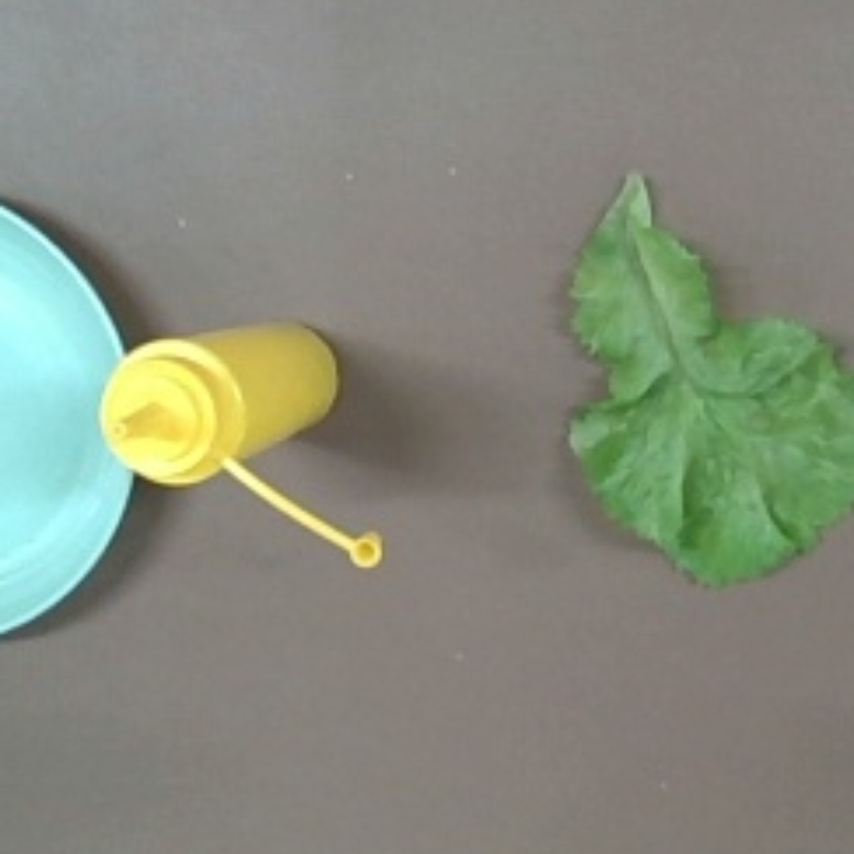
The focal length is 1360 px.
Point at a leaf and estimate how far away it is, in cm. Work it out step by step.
Location: (733, 439)
Edges: (576, 302), (828, 524)
Apparent size = √((828 − 576)² + (524 − 302)²) = 336 px
Physical size ≈ 14.1 cm
Distance from the camera = focal length × physical size / apparent size = 1360 × 14.1 / 336 = 57.1 cm
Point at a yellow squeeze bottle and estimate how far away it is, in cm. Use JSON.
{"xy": [197, 404], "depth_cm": 42.8}
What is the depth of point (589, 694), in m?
0.594
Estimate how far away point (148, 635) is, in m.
0.599
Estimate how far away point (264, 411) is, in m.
0.463
